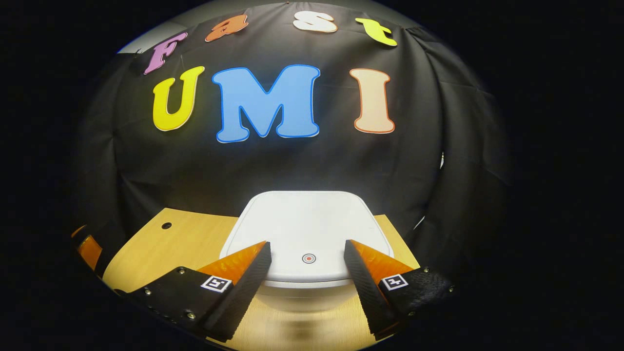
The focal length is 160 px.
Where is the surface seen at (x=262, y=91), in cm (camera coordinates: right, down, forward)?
(-13.5, -31.0, 39.6)

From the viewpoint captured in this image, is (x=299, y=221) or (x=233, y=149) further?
(x=233, y=149)

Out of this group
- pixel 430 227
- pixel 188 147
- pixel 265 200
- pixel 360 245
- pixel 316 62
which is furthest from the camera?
pixel 430 227

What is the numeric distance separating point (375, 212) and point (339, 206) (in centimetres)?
44.8

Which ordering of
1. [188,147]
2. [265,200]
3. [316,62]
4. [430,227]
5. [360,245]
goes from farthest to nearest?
[430,227], [188,147], [316,62], [265,200], [360,245]

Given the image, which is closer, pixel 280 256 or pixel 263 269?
pixel 263 269

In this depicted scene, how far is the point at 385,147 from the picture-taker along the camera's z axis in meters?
0.500

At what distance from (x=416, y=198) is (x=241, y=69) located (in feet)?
3.048

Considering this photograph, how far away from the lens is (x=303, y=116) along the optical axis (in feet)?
1.447

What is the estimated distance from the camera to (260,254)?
123 mm

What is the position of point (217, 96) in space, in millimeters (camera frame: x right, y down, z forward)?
(-295, -313, 380)

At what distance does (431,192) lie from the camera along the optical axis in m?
0.572

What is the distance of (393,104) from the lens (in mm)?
434

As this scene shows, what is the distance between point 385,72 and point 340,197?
0.542 metres

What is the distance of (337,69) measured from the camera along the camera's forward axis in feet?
1.249

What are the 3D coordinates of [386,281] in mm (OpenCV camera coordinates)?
(49, 70, 66)

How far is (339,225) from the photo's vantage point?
0.690 feet

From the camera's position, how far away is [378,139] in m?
0.487

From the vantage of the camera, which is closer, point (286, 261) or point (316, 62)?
point (286, 261)

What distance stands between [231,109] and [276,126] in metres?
0.165

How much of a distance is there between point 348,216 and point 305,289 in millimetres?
142

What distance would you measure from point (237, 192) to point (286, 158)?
0.233 m

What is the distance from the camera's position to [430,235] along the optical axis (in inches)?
21.95
